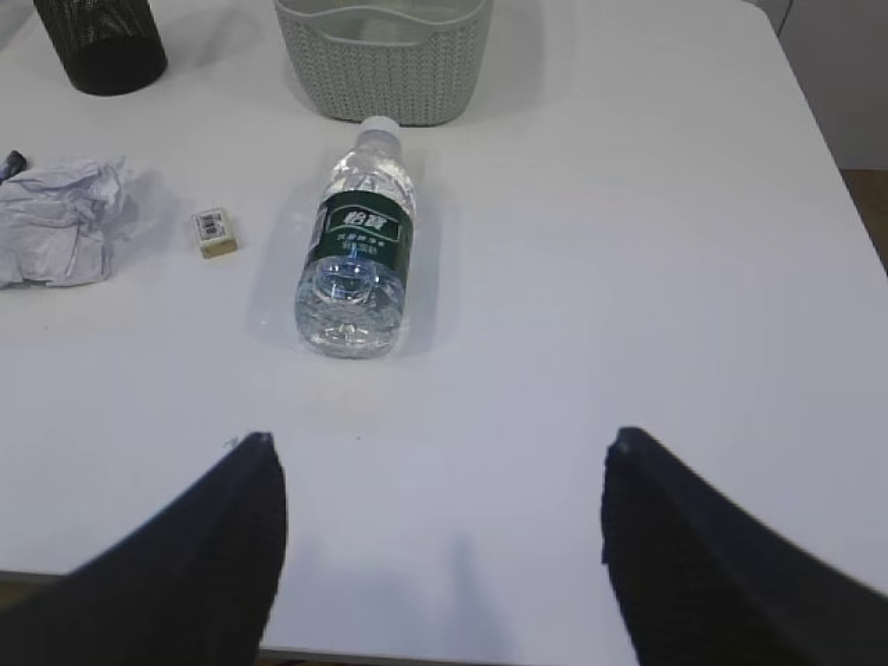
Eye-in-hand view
<question>Suppose a gust pushed the bottle at (353, 283) leftward in the camera's view. Would that bring it nearer to the small eraser at (214, 229) side to side? Format: JSON</question>
<answer>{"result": "yes"}</answer>
<question>Splitting the picture with one vertical line so the small eraser at (214, 229) and the bottle at (353, 283) land on different sides, which side gets the bottle at (353, 283): left or right? Format: JSON</question>
<answer>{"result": "right"}</answer>
